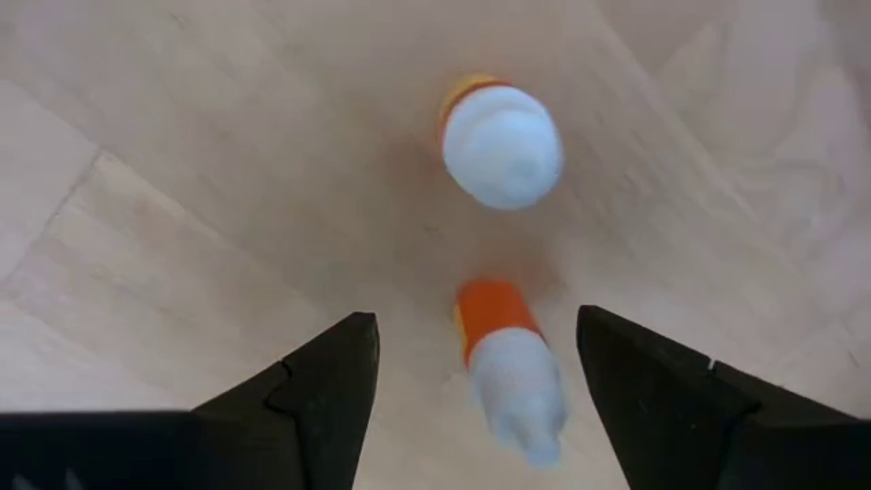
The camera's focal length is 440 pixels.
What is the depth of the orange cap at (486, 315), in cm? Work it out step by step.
Actual size: about 1.8 cm
Edge pixels: (458, 328), (523, 299)
Size in pixels = sqrt((523 - 458)^2 + (328 - 299)^2) = 71 px
Depth = focal length * actual size / size in pixels = 440 * 1.8 / 71 = 11.2 cm
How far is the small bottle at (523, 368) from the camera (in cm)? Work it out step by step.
Actual size: about 1.8 cm
Edge pixels: (474, 385), (554, 359)
Size in pixels = sqrt((554 - 474)^2 + (385 - 359)^2) = 84 px
Depth = focal length * actual size / size in pixels = 440 * 1.8 / 84 = 9.4 cm
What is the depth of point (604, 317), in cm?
9.6
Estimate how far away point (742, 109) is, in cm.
10.8
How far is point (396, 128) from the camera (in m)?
0.102
